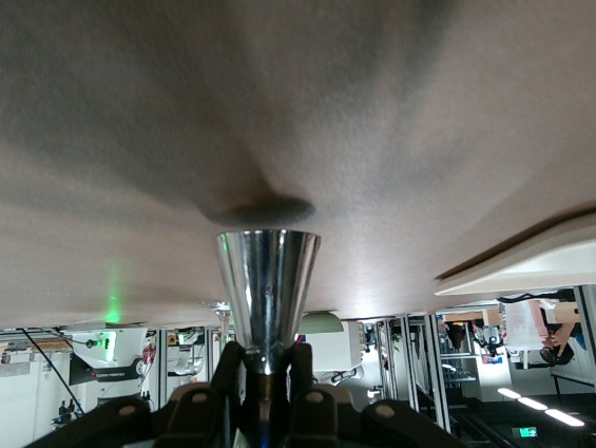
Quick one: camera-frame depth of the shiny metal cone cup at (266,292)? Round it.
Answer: ~14 centimetres
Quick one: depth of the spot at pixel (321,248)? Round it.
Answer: ~23 centimetres
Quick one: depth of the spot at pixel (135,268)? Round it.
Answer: ~25 centimetres
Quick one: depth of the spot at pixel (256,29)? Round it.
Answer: ~6 centimetres
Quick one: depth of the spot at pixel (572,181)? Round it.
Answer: ~14 centimetres
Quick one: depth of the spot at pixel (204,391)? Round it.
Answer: ~12 centimetres
